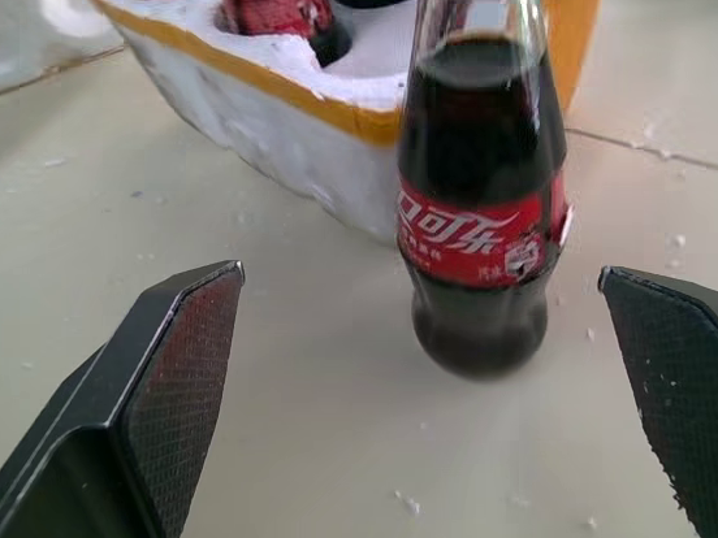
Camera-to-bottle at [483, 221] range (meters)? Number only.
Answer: 0.148
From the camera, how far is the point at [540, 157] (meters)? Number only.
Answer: 0.142
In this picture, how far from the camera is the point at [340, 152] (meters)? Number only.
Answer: 0.211
